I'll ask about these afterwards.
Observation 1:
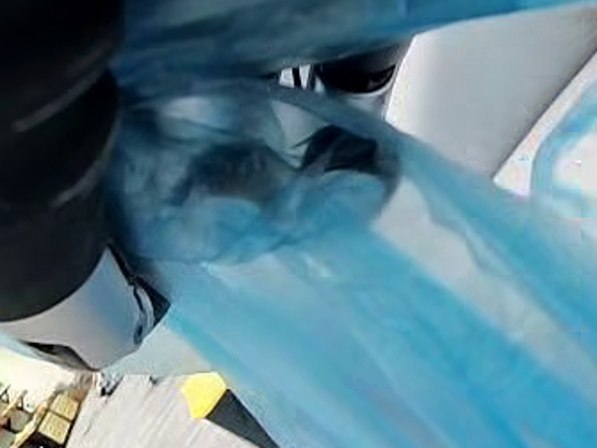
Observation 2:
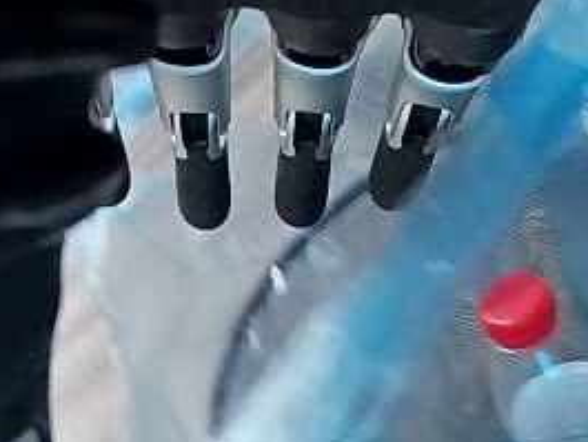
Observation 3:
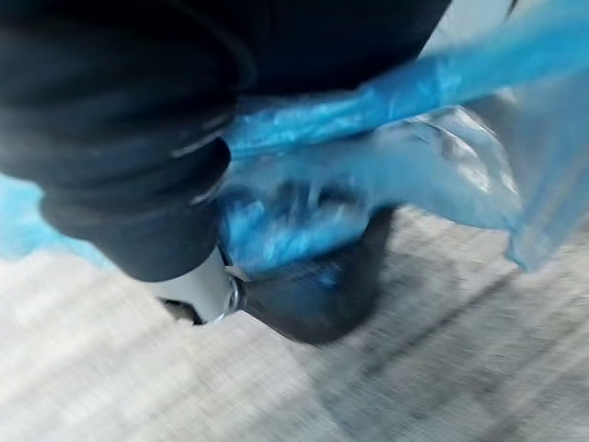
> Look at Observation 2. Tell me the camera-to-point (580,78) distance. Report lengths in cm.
about 17.3 cm
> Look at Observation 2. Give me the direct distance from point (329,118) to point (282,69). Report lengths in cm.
about 2.5 cm
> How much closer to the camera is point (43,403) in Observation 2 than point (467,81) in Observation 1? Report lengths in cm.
69.6 cm
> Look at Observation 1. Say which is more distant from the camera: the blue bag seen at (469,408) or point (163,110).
the blue bag seen at (469,408)
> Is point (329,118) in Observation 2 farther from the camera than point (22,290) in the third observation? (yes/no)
no
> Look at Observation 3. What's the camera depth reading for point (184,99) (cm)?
about 8.0 cm
